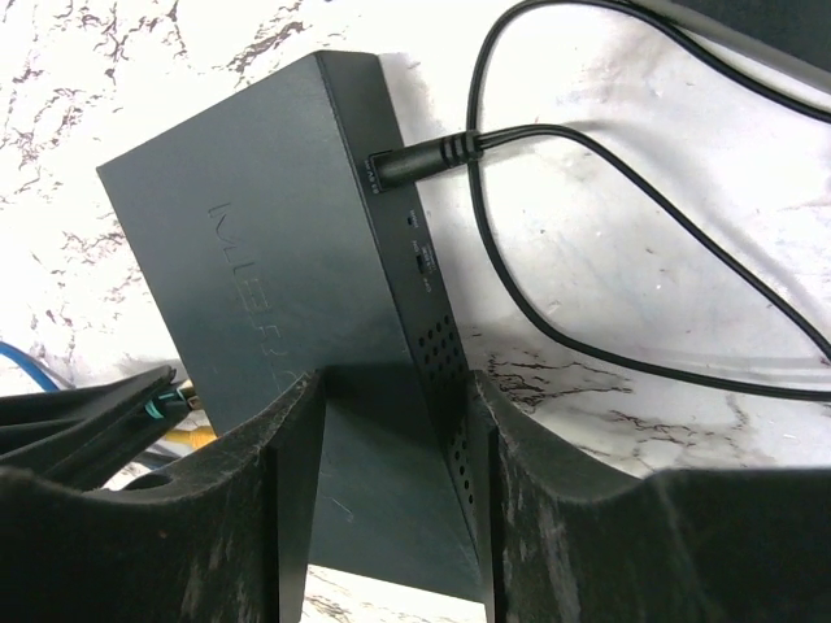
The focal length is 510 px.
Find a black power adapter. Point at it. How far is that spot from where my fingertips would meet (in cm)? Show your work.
Where the fingertips would meet: at (399, 381), depth: about 14.9 cm
Black power adapter: at (283, 269), depth: about 13.8 cm
Forward = object depth - fingertip depth = 13.8 - 14.9 = -1.1 cm
Right of the fingertips: about -3.1 cm
Down from the fingertips: about -3.2 cm
Straight-line distance = sqrt(forward^2 + right^2 + down^2) = sqrt((-1.1)^2 + (-3.1)^2 + (-3.2)^2) = 4.6 cm
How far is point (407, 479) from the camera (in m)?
0.146
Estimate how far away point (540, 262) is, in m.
0.131
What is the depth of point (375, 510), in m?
0.158
